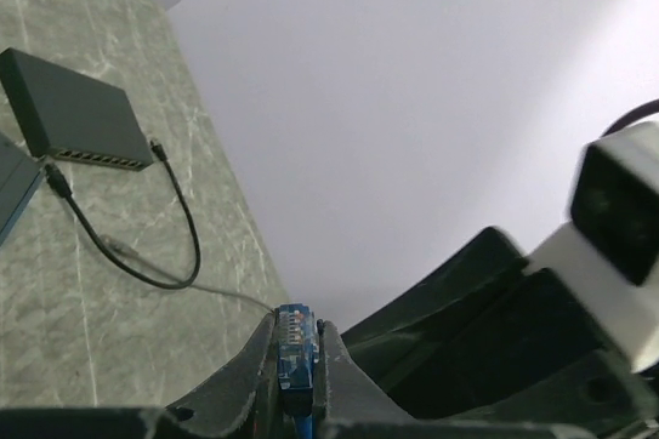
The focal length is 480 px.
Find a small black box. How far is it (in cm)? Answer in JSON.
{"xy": [75, 117], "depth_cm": 48.0}
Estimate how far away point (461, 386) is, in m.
0.19
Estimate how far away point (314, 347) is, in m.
0.11
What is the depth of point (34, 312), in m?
0.38
